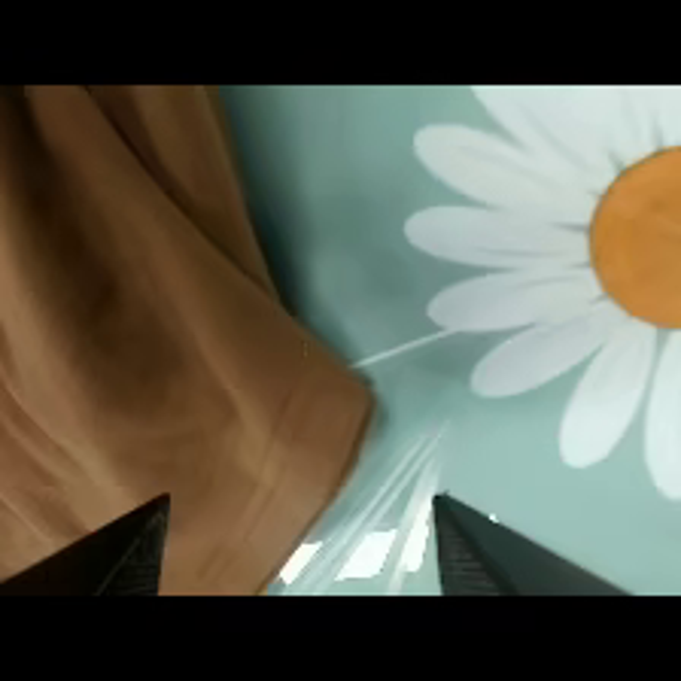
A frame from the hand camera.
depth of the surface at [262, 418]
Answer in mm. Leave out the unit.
232
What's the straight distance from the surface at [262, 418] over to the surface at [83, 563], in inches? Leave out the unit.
3.8
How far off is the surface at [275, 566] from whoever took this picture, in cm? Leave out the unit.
27.5
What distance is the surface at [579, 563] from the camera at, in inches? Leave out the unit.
8.0
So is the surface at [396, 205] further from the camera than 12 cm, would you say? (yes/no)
yes
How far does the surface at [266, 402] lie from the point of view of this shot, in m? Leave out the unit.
0.228
